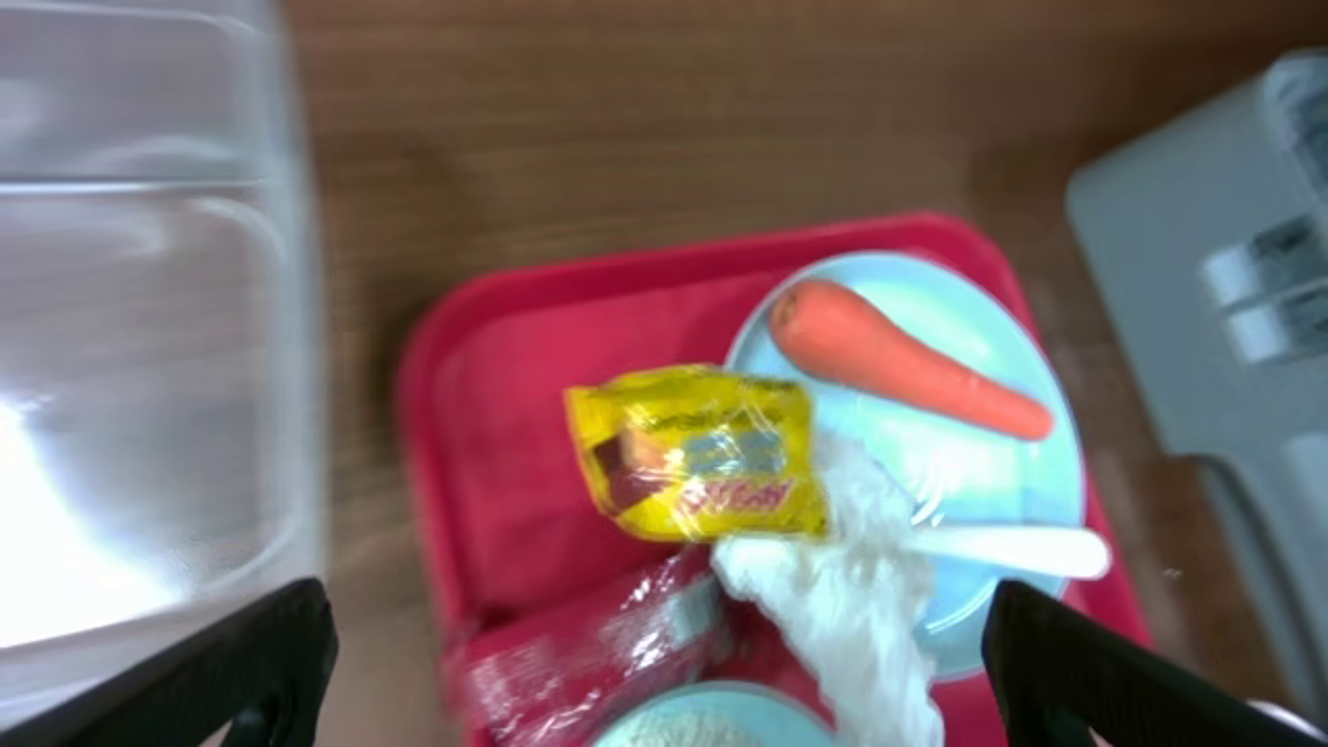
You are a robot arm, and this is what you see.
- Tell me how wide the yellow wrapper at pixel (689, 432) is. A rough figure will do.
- 54 millimetres
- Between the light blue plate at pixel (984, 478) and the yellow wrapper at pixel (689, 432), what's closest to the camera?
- The yellow wrapper
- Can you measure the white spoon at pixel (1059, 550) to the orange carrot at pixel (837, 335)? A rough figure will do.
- 136 millimetres
